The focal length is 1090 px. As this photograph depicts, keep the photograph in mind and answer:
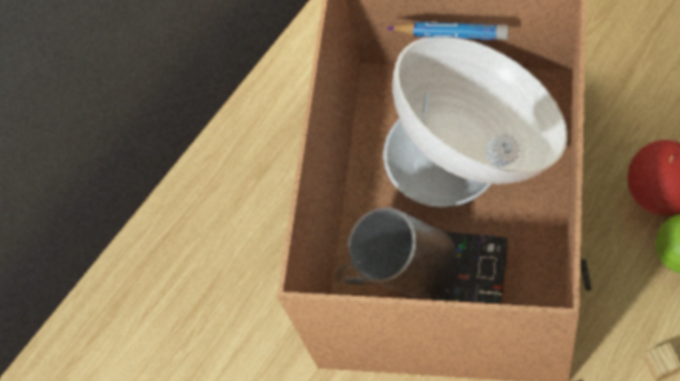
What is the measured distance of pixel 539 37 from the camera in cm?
120.9

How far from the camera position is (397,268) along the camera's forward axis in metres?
1.159

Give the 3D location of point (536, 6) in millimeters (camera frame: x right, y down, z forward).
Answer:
(210, -197, 1156)

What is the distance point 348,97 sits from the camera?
1231 millimetres

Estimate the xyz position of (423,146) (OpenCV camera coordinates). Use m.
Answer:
(0.083, -0.043, 1.076)

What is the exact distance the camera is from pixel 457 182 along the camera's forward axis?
121.5 centimetres

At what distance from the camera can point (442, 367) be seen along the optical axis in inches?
43.31

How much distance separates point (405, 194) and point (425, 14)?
0.201 metres

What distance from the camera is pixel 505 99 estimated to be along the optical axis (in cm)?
120.1

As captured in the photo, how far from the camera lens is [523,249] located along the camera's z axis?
1.173 meters

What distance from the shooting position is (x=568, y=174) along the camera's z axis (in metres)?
1.204
